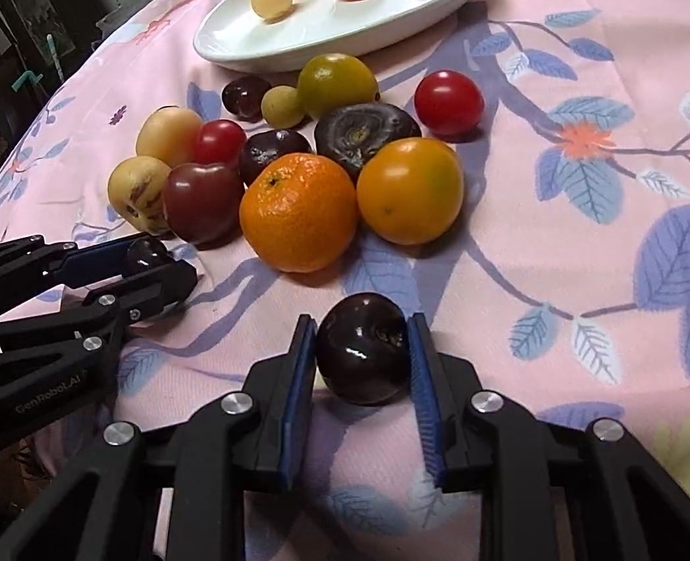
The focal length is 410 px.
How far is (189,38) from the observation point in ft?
1.24

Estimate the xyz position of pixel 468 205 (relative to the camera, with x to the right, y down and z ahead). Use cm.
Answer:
(4.9, -2.9, 15.4)

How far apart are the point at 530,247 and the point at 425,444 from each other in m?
0.09

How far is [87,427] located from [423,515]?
12.6 cm

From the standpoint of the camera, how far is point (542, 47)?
0.595 ft

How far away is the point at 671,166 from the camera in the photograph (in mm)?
122

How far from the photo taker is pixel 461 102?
15.7 centimetres

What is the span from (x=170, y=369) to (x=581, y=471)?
12.2cm

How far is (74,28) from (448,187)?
6.244 ft

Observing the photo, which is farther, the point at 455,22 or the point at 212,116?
the point at 212,116

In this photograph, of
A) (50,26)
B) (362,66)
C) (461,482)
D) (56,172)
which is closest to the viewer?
(461,482)

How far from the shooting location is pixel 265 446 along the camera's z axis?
74 mm

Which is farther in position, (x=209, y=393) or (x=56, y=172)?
(x=56, y=172)

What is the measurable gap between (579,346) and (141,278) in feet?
0.54

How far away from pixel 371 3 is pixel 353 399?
0.29m

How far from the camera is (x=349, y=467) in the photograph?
95 mm

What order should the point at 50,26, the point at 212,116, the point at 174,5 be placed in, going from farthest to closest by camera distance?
the point at 50,26 → the point at 174,5 → the point at 212,116

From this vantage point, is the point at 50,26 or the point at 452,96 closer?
the point at 452,96

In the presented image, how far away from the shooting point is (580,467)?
2.57 inches

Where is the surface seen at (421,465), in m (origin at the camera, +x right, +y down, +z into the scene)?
(0.018, 0.045, 0.090)

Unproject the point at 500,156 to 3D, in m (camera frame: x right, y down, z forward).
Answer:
(0.067, -0.052, 0.160)

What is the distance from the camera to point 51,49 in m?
1.23

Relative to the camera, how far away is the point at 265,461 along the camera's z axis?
0.07 meters
